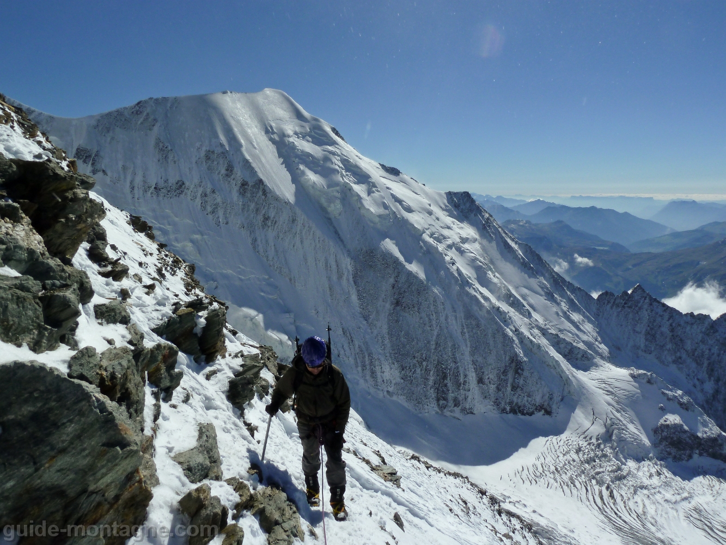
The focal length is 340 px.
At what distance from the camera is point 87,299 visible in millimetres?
8305

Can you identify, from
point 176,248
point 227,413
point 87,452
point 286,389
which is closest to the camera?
point 87,452

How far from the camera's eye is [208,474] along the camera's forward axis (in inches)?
279

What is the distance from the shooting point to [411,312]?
2175 inches

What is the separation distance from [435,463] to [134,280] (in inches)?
1597

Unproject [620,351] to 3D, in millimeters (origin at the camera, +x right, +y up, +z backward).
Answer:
(59408, -18149, -79062)

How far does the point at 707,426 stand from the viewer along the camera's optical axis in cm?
5656

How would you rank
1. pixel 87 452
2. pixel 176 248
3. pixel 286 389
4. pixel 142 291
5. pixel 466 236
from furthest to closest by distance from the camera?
pixel 466 236
pixel 176 248
pixel 142 291
pixel 286 389
pixel 87 452

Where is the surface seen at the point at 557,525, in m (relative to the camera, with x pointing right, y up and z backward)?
(19.59, -25.41, -34.44)

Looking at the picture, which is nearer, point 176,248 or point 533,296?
point 176,248

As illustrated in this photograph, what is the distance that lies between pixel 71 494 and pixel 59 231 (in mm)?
7329

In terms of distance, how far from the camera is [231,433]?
9.13 meters

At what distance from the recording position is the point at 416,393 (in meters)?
50.3

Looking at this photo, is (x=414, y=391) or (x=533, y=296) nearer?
(x=414, y=391)

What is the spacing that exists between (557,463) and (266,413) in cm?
4994

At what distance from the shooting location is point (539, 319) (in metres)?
67.2

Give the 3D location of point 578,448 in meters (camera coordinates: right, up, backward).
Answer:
(30.63, -25.01, -48.81)

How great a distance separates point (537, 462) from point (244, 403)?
48716 mm

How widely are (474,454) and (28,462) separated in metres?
50.0

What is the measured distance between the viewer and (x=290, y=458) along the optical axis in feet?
32.2

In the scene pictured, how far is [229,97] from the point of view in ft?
214

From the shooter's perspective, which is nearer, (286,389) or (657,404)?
(286,389)

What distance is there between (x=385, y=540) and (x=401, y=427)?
128 feet
